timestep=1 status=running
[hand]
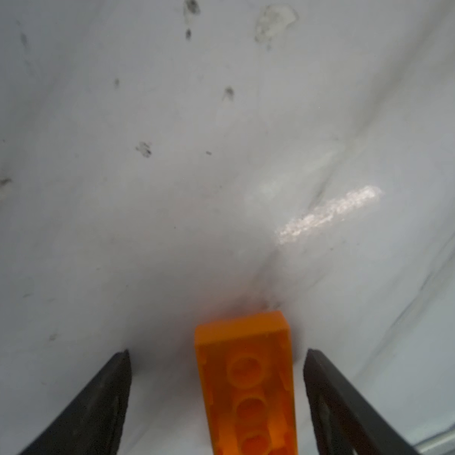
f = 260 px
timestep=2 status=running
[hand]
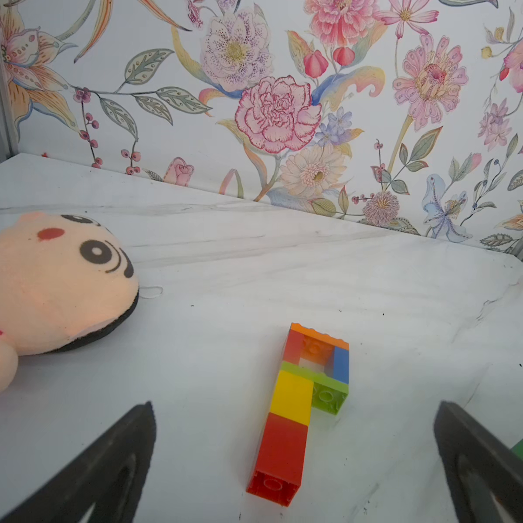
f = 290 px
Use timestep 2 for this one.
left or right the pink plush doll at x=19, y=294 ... Left.
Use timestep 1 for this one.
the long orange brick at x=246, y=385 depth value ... 0.082 meters.
